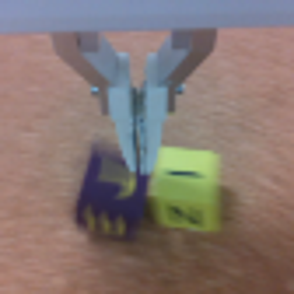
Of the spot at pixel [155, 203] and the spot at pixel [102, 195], the spot at pixel [155, 203] is lower.
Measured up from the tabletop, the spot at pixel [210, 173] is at four centimetres.
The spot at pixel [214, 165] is four centimetres above the tabletop.
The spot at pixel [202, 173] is four centimetres above the tabletop.
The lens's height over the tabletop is twenty-one centimetres.
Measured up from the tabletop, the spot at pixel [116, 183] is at five centimetres.
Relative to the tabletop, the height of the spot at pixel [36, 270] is zero centimetres.
